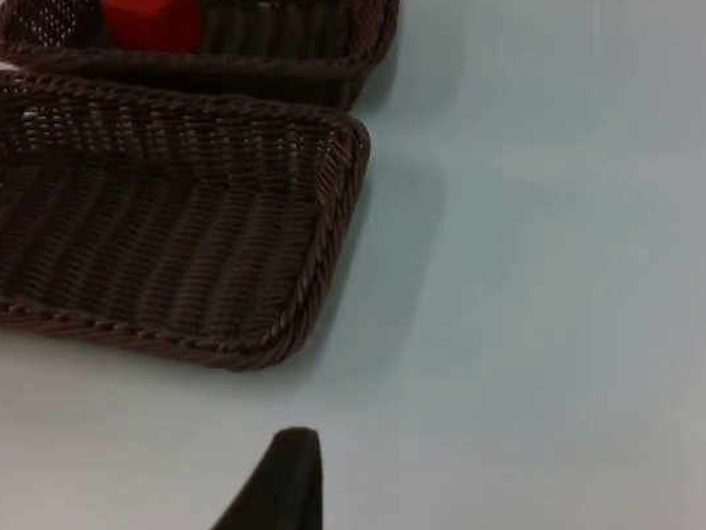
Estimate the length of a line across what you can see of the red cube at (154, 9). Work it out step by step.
Real size ≈ 7.2 cm
Edge pixels: (101, 6), (199, 12)
Size in pixels = √((199 − 101)² + (12 − 6)²) = 98 px
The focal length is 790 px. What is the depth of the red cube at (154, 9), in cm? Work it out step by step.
Distance from the camera = focal length × real size ÷ size in pixels = 790 × 7.2 ÷ 98 = 58.0 cm
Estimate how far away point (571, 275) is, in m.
0.486
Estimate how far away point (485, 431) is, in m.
0.422
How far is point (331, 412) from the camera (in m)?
0.436
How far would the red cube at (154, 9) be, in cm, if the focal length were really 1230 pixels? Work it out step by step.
Distance from the camera = focal length × real size ÷ size in pixels = 1230 × 7.2 ÷ 98 = 90.4 cm
